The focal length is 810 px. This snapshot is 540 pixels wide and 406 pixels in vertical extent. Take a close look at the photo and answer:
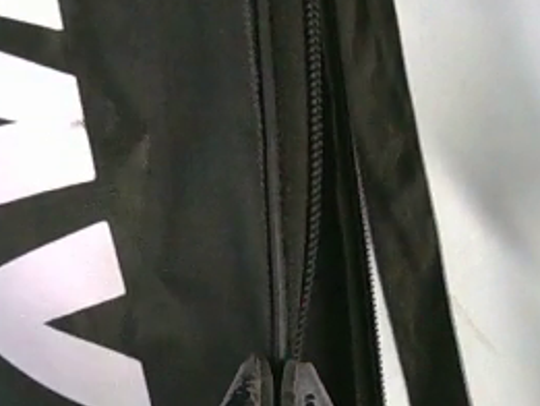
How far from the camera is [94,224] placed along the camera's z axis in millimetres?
225

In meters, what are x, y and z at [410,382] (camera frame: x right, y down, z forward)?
(0.041, 0.052, 0.230)

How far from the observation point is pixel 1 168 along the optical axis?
0.22 m

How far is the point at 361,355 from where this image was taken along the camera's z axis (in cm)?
22.7

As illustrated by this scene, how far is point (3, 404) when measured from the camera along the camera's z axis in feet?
0.72

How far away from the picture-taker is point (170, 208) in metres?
0.22

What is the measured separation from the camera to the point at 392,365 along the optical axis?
22.9 cm

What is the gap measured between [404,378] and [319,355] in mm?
28

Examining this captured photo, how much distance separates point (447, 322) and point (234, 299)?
0.209 feet

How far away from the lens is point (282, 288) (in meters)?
0.21

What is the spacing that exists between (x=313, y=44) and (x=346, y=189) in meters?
0.04

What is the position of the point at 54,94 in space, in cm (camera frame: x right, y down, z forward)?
(-5.9, -2.9, 22.7)

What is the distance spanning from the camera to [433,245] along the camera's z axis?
0.23 meters

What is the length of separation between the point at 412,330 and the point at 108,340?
0.09 metres

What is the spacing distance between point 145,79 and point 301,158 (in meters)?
0.05

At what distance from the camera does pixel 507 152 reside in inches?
9.39

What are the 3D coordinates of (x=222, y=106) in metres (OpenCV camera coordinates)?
(-0.013, -0.025, 0.223)

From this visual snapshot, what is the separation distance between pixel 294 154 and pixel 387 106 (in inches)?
1.29
